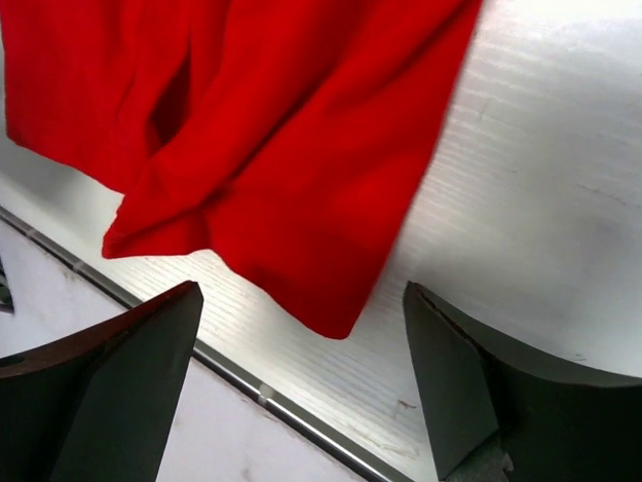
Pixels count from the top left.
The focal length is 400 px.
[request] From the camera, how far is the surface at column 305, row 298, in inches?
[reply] Looks like 6.5 inches.
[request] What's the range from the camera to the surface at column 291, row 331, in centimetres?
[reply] Maybe 19.1 centimetres.
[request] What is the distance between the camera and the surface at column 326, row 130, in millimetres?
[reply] 131 millimetres, roughly.
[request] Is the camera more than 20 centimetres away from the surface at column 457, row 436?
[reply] No
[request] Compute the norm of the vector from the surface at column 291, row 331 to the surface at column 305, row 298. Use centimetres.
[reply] Around 3.4 centimetres, point to point.
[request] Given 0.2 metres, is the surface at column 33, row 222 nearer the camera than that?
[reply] No
